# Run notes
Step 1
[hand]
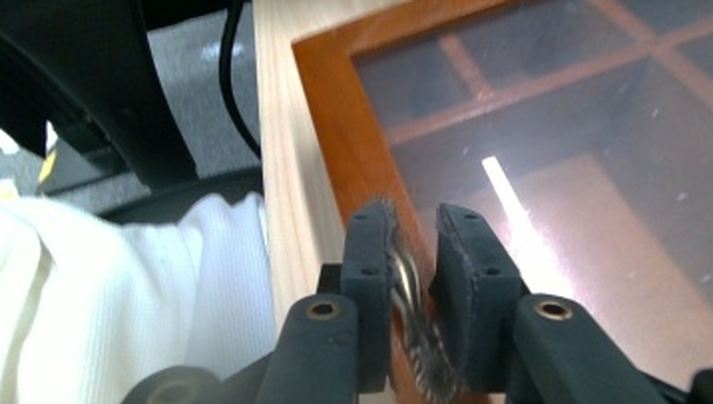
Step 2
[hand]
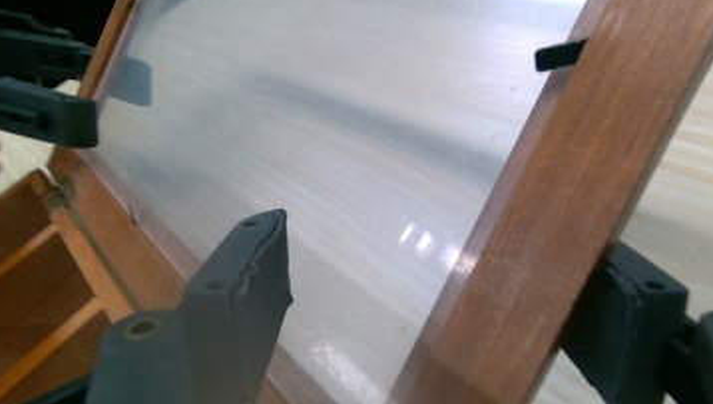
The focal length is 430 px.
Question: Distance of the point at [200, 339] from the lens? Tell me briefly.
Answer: About 0.068 m.

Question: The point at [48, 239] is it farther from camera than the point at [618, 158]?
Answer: yes

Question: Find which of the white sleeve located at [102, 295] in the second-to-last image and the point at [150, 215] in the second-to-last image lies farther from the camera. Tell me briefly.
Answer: The point at [150, 215] in the second-to-last image is further away.

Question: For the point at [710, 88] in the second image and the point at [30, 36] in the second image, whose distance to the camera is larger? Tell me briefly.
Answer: The point at [30, 36] in the second image is further away.

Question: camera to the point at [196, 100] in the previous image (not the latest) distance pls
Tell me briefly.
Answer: Somewhere near 1.507 m.

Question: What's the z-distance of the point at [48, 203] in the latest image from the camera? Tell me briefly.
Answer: I'd estimate 0.210 m.

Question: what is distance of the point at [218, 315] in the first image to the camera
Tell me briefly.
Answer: Somewhere near 0.249 m.

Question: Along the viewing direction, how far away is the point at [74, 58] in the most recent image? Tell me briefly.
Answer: About 0.252 m from the camera.

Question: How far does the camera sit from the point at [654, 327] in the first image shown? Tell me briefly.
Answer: Estimated at 0.135 m.

